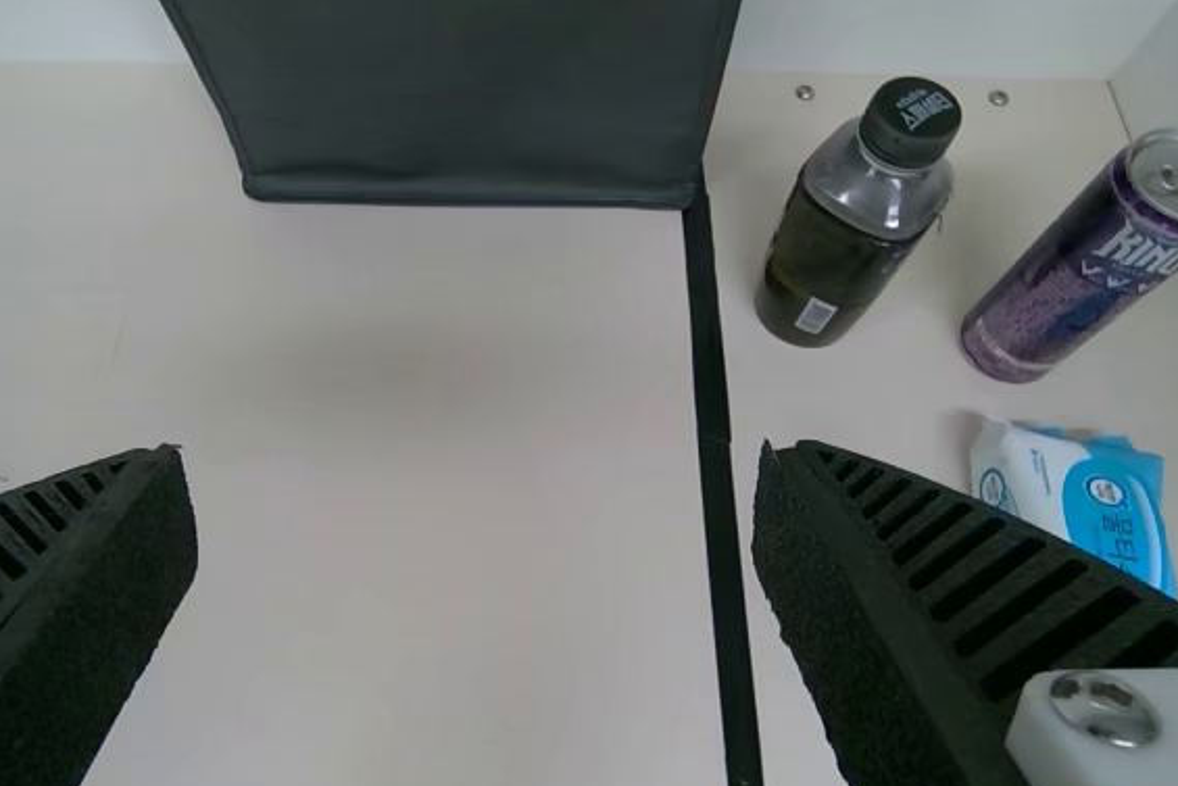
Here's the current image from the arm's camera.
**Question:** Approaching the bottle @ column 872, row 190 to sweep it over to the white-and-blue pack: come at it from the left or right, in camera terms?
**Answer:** left

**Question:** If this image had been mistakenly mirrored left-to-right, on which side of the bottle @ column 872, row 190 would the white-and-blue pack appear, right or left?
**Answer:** left

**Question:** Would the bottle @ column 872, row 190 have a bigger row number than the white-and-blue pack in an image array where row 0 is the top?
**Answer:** no

